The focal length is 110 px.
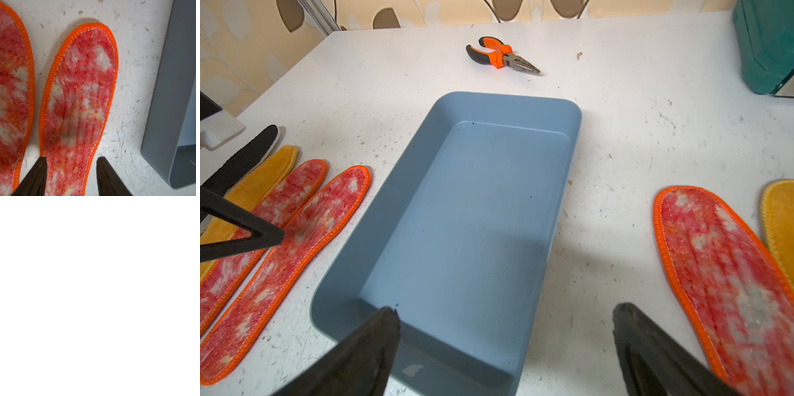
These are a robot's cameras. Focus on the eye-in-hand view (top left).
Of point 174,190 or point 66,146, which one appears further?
point 174,190

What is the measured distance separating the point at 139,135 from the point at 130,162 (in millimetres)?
38

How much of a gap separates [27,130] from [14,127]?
0.011 metres

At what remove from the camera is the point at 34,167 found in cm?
7.0

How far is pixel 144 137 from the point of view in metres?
0.174

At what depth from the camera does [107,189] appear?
7.5 cm

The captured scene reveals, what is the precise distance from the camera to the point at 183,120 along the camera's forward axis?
139 mm

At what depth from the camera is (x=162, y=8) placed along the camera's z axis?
0.487ft

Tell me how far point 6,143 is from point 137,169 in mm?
180

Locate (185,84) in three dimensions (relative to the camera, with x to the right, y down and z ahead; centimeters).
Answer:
(8.7, -1.3, 14.0)

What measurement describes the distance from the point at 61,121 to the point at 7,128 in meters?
0.046

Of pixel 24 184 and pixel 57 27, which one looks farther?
pixel 57 27

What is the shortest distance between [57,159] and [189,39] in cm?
17.8

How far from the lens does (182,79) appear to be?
142 mm

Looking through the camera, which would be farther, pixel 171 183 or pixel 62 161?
pixel 171 183

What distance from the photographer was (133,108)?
0.156 meters

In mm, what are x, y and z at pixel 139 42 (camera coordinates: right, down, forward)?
(44, -59, 141)

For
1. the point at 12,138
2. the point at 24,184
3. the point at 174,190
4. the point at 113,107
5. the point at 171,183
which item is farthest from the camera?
the point at 174,190

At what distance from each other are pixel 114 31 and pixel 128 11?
0.080ft

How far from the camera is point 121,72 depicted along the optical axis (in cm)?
13.7

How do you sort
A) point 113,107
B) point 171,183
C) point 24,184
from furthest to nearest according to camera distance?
1. point 171,183
2. point 113,107
3. point 24,184

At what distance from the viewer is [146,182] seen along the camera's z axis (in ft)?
0.669

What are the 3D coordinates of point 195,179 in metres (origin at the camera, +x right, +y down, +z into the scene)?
(0.128, 0.103, 0.187)
